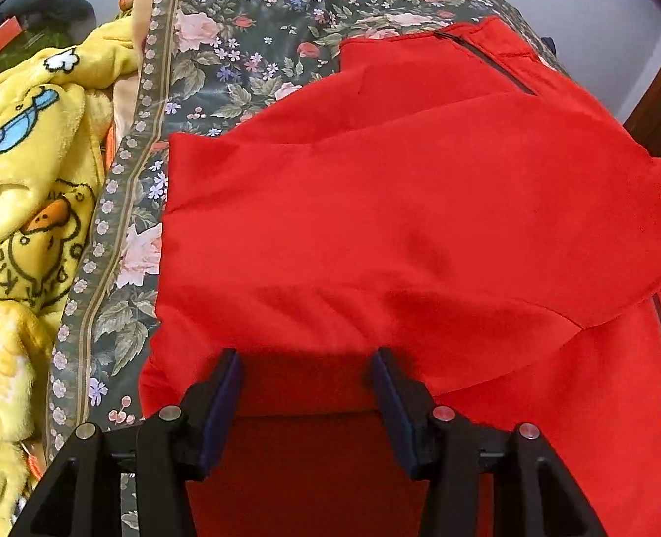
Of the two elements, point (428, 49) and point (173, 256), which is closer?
point (173, 256)

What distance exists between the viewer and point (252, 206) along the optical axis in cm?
16.9

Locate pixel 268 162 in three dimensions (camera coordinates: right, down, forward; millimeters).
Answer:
(-41, -73, 194)

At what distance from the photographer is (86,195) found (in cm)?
17.5

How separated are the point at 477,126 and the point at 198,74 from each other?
0.269 meters

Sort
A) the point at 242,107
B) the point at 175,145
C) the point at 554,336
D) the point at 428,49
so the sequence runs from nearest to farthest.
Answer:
the point at 554,336 → the point at 175,145 → the point at 428,49 → the point at 242,107

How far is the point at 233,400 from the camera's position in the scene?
0.093 m

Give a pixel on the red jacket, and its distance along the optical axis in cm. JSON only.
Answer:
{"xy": [405, 228], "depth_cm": 14.1}

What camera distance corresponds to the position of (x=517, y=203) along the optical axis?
128mm

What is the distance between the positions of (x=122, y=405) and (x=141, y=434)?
0.306ft

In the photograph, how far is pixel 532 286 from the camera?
109mm

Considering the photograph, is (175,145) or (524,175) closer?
(524,175)

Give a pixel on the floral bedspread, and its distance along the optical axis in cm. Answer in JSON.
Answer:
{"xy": [228, 46], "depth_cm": 24.8}

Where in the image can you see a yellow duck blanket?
(7, 238)

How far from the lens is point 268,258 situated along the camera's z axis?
0.142 meters

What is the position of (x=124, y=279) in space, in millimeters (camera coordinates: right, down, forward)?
(-132, 6, 161)

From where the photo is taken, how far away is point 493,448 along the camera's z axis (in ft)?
0.212

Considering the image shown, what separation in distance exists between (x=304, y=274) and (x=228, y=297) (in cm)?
3.5

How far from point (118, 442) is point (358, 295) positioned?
0.345ft

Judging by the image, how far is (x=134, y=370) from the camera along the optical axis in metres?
0.136
